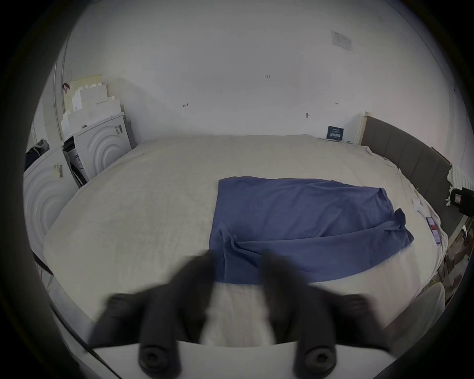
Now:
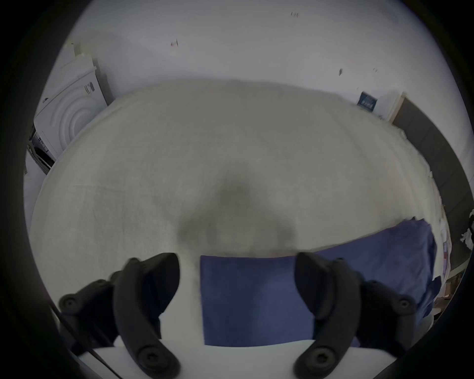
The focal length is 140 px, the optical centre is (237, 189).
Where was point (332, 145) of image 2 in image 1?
[283, 169]
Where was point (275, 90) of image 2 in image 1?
[255, 142]
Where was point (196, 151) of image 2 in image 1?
[206, 177]
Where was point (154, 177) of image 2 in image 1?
[185, 186]
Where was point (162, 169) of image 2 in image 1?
[190, 184]
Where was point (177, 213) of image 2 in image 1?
[198, 198]
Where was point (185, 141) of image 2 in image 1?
[200, 173]
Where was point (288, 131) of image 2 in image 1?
[255, 166]
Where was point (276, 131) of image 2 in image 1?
[248, 166]
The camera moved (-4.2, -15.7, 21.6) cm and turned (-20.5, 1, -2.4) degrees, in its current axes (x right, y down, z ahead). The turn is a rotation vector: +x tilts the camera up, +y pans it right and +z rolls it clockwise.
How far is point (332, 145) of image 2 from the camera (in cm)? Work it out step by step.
Match in image 1: (283, 169)
Lens distortion: too large to triangulate
Depth by eye ≈ 27.3 cm
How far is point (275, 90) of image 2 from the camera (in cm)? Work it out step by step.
Match in image 1: (255, 142)
Lens distortion: too large to triangulate
Depth by eye ≈ 47.5 cm
